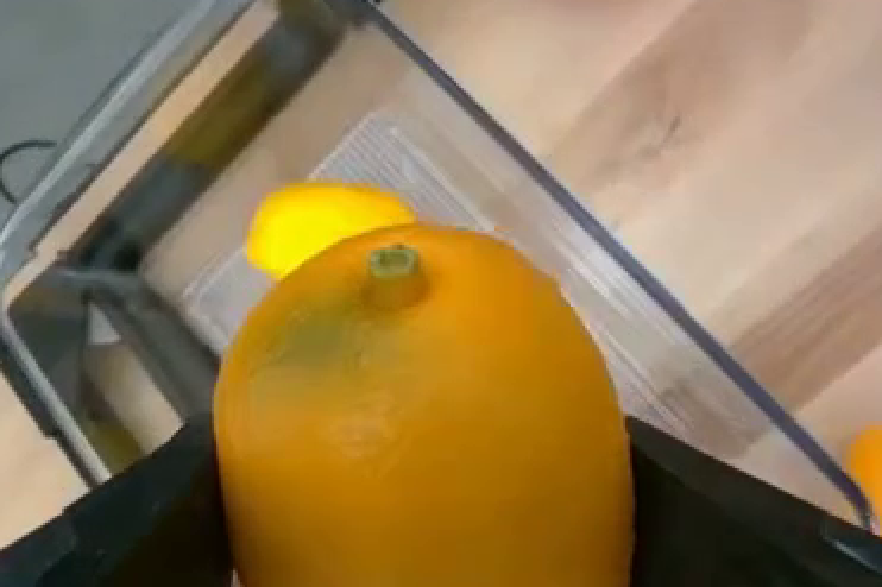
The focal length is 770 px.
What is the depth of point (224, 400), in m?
0.092
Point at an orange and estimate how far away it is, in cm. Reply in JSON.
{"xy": [424, 436], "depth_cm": 7.9}
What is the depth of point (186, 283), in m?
0.343
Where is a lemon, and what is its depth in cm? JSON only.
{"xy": [312, 212], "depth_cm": 27.9}
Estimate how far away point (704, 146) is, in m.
0.277
